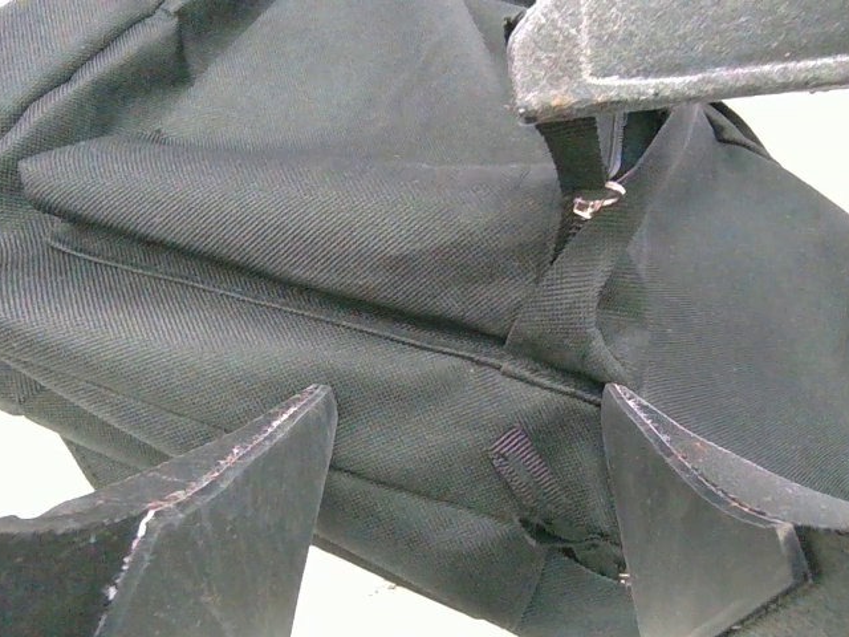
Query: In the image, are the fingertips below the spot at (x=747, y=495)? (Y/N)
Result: N
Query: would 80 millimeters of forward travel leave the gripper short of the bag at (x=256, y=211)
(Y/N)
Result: N
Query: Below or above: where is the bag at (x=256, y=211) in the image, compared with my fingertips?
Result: above
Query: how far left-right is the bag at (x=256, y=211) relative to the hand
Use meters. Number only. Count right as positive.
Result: -0.057
